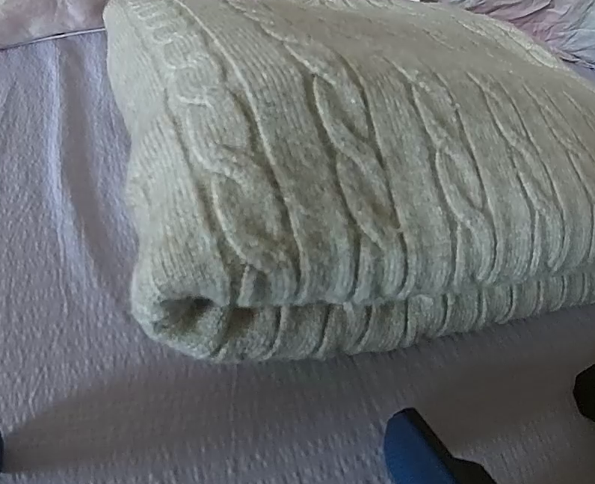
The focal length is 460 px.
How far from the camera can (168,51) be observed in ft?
0.407

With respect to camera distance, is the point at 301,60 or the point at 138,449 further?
the point at 301,60

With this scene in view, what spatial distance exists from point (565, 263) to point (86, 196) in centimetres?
16.8

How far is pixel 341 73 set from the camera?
0.407 feet

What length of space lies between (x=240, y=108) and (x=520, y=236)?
0.285 ft

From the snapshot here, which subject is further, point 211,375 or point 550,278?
point 550,278

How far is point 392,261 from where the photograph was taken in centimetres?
11.1

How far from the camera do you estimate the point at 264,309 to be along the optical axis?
0.344 feet

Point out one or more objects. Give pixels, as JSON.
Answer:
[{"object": "beige cable-knit sweater", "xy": [386, 162]}]

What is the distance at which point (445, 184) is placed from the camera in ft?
0.401

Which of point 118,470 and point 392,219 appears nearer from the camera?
point 118,470

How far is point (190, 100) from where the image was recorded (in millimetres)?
109

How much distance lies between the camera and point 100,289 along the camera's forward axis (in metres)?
0.126

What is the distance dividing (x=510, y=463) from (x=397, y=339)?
0.171ft

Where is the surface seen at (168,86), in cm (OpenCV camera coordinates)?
(-3.3, -4.3, 11.6)

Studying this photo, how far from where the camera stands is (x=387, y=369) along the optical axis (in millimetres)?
128

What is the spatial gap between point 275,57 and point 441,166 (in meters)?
0.054

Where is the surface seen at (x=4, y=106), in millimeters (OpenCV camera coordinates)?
(-134, -70, 181)
